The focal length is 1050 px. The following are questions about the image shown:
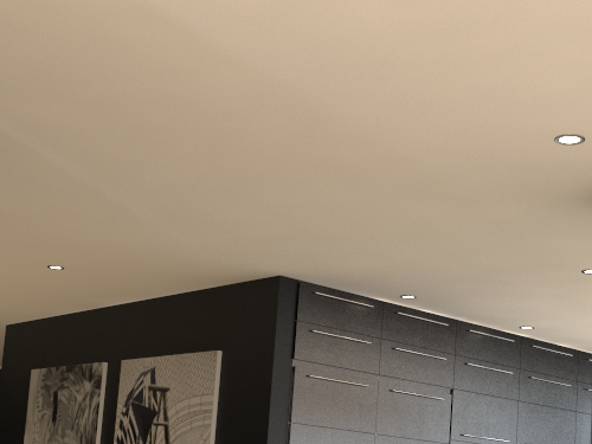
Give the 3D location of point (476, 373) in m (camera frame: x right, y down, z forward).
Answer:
(1.26, 1.05, 7.23)

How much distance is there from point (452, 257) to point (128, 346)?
284 centimetres

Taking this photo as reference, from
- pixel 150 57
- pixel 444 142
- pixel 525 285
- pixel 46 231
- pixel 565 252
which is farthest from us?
pixel 525 285

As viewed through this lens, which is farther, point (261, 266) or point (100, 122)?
point (261, 266)

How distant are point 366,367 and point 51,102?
335 cm

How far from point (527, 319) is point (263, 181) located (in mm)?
3162

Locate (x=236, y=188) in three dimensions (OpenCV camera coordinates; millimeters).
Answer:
(-260, -139, 4608)

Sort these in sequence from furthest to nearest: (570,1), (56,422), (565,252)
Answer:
(56,422) → (565,252) → (570,1)

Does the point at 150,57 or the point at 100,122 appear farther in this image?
the point at 100,122

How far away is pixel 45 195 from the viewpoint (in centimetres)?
495

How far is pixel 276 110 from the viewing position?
3681mm

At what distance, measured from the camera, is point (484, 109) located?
3.53 metres

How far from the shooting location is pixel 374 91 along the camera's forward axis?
3456 millimetres

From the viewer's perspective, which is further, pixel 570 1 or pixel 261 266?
pixel 261 266

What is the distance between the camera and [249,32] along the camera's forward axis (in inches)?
122

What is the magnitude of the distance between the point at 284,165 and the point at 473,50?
1.29 meters

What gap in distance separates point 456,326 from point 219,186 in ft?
10.1

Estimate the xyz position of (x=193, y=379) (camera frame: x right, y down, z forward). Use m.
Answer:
(-0.66, 1.00, 6.62)

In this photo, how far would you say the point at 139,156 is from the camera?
4282 mm

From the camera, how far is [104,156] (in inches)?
170

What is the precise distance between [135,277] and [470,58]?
3887 mm

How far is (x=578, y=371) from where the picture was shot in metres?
8.02

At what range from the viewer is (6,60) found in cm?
344
